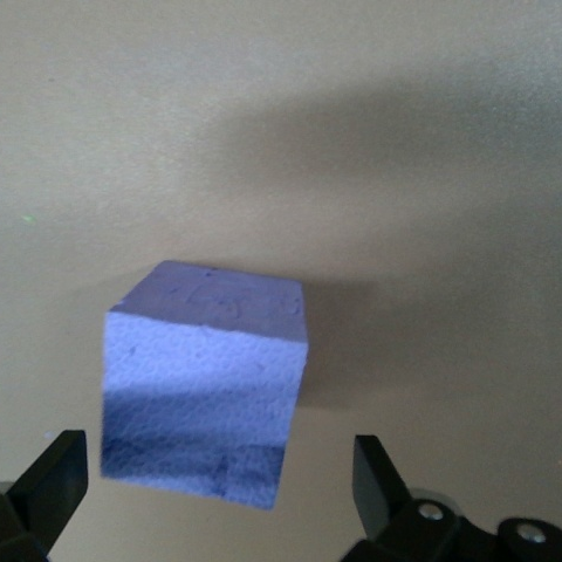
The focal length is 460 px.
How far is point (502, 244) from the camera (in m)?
0.17
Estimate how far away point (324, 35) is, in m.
0.16
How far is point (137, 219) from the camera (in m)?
0.19
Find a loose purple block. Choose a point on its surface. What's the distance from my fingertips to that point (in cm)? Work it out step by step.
Where the fingertips would meet: at (221, 457), depth ≈ 16.4 cm
Loose purple block: at (205, 385), depth ≈ 13.6 cm
Forward = object depth - fingertip depth = 13.6 - 16.4 = -2.8 cm
Right of the fingertips ≈ -0.3 cm
Down from the fingertips ≈ -3.2 cm
Total distance = √(forward² + right² + down²) = √((-2.8)² + (-0.3)² + (-3.2)²) = 4.3 cm
